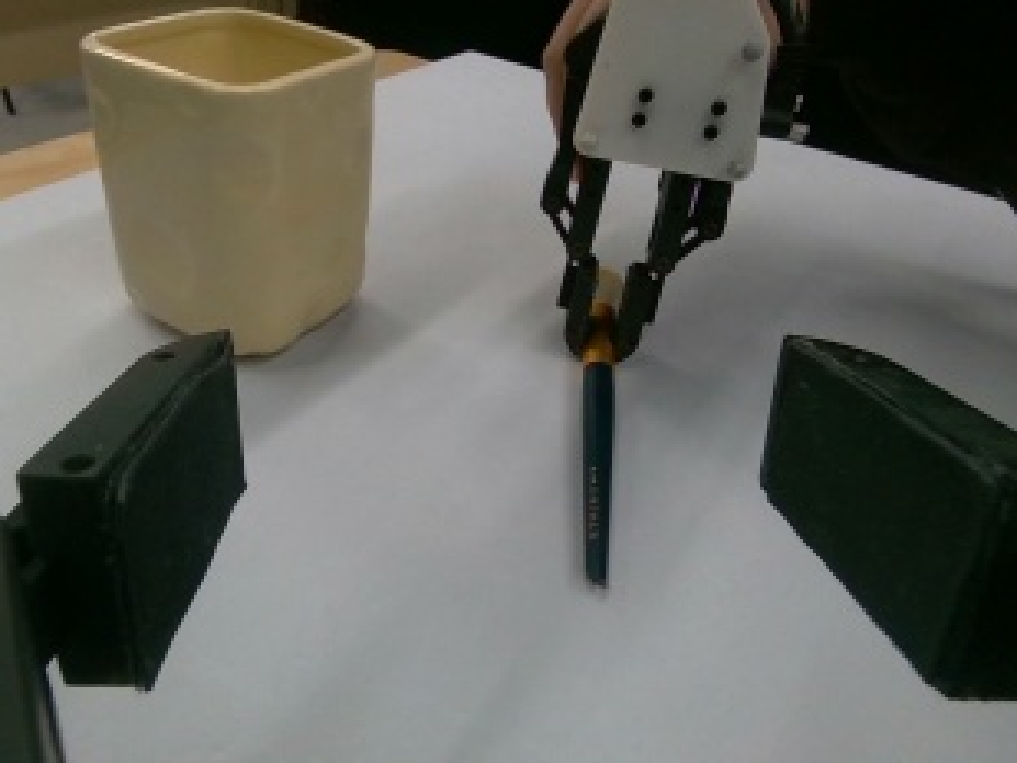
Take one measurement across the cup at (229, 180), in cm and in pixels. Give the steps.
Real size: about 9.9 cm
Opposite edges: (103, 180), (370, 180)
Size in the image = 370 - 103 = 267 px
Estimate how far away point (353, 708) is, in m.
0.187
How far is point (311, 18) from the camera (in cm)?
152.7
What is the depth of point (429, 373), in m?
0.298
